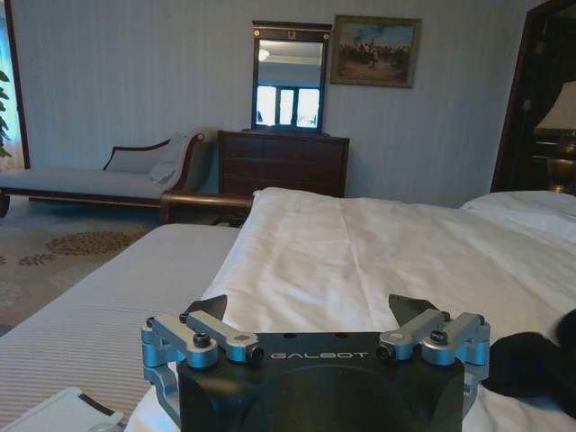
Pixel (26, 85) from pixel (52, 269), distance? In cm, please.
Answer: Looks like 243 cm.
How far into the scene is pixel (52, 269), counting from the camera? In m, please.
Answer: The depth is 2.12 m.
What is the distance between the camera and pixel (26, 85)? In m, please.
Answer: Roughly 3.48 m.
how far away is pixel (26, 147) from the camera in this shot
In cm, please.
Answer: It's 362 cm away.
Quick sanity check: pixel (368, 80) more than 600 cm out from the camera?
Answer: nope
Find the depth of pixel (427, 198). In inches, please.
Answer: About 144 in from the camera.
